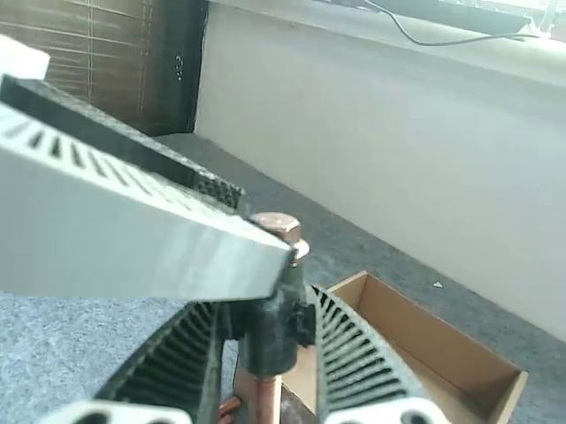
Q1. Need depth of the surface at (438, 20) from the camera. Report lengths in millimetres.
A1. The camera is 406 mm from the surface at (438, 20).

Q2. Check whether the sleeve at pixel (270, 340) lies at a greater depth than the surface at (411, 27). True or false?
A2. false

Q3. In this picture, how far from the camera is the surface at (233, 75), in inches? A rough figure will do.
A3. 27 in, roughly.

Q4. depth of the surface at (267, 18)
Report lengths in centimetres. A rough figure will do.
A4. I'd say 61 cm.

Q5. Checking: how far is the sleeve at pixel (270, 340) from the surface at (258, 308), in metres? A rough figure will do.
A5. They're about 0.01 m apart.

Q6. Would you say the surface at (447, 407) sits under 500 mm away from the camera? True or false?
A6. true

